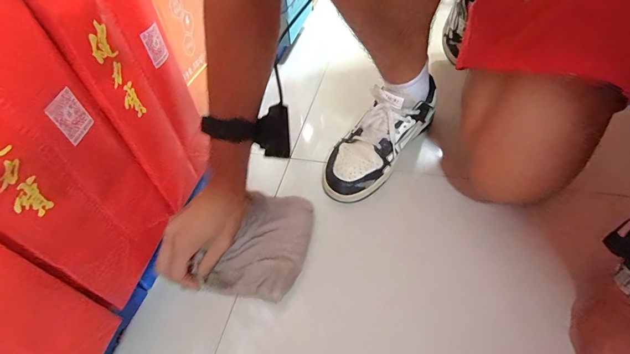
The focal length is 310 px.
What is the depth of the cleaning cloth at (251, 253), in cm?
44.6
